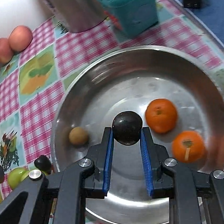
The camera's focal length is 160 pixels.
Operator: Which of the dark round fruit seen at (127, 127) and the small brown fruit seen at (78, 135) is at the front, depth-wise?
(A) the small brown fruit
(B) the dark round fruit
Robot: (B)
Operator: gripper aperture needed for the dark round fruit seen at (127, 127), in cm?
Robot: 2.2 cm
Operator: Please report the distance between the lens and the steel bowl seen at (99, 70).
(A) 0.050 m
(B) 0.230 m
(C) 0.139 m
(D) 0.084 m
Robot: (B)
